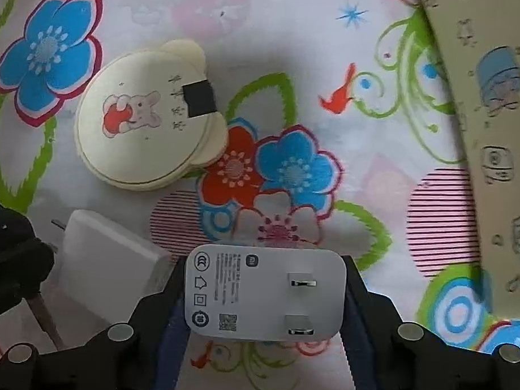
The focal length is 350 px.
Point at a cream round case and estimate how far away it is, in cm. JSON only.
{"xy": [149, 123], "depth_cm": 15.9}
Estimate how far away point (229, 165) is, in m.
0.17
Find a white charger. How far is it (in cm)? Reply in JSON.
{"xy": [269, 294], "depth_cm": 9.4}
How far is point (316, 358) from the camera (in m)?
0.15
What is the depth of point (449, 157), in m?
0.17
